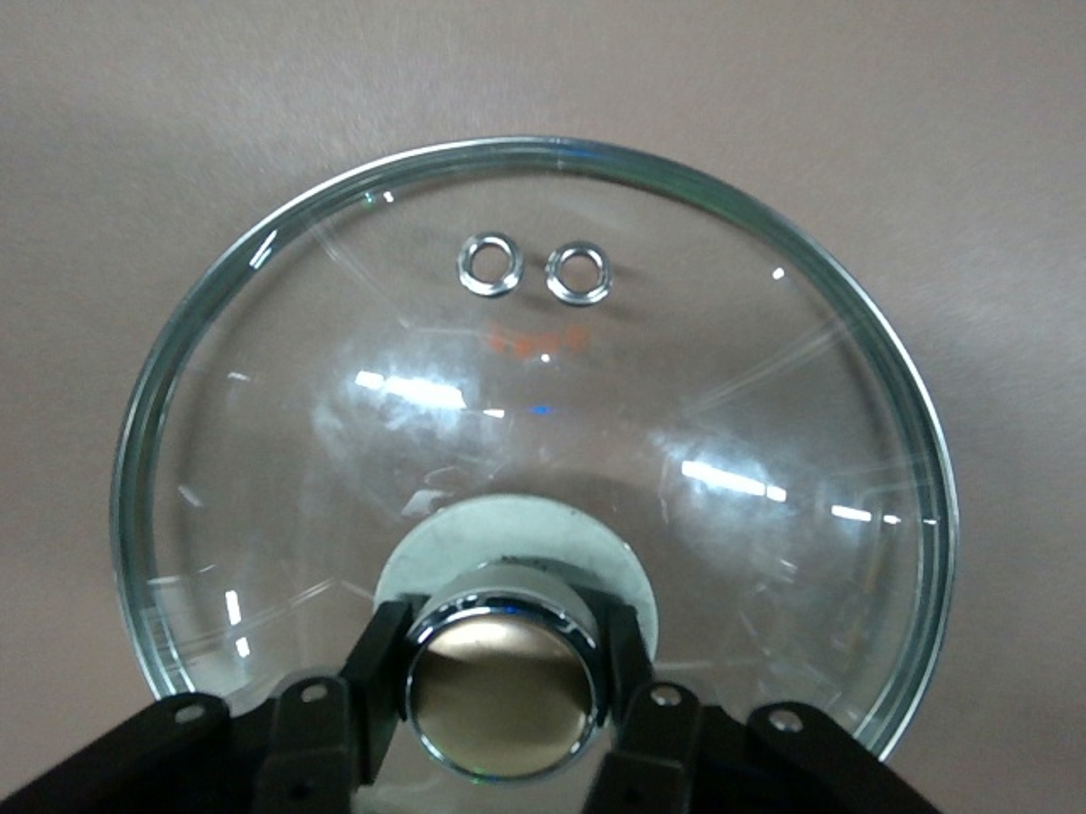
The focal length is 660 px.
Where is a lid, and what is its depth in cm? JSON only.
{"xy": [570, 323], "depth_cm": 17.2}
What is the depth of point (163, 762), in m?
0.096
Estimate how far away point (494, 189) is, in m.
0.170
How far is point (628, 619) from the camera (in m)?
0.149
